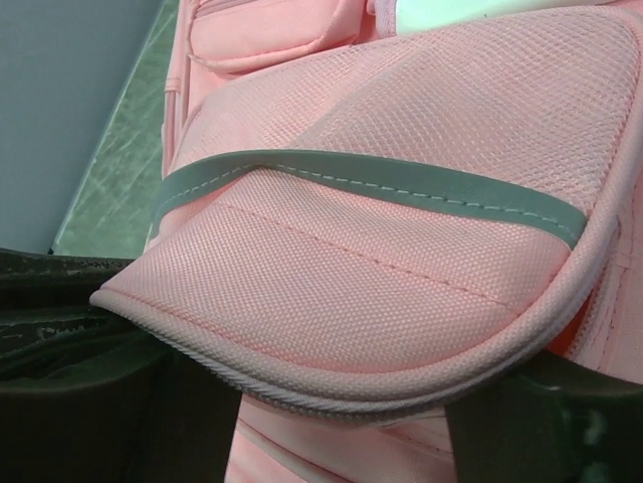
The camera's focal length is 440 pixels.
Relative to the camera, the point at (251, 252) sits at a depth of 10.0 cm.
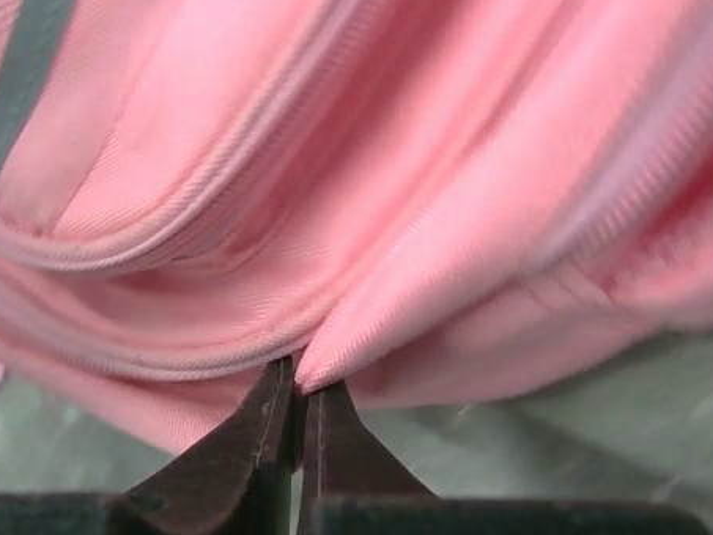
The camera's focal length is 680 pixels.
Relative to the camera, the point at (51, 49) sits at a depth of 13.7 cm.
